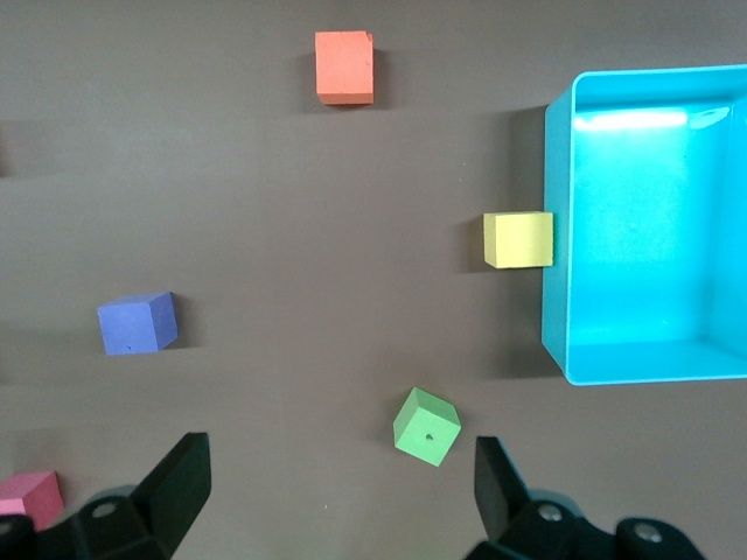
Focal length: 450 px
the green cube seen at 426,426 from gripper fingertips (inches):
16
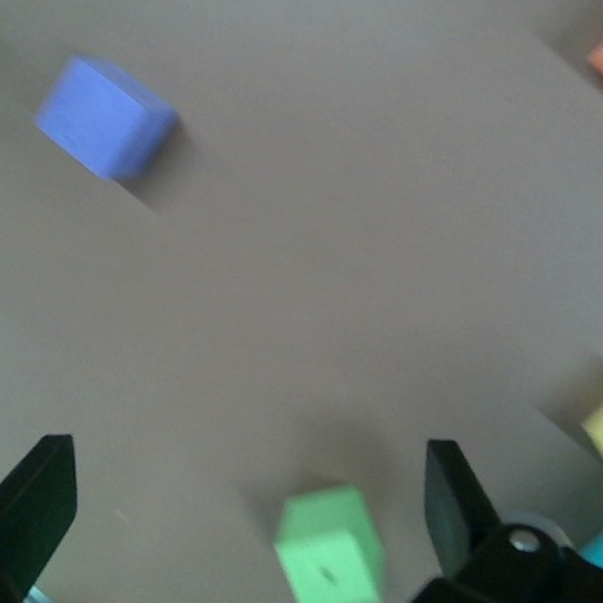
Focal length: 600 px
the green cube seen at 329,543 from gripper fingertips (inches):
13
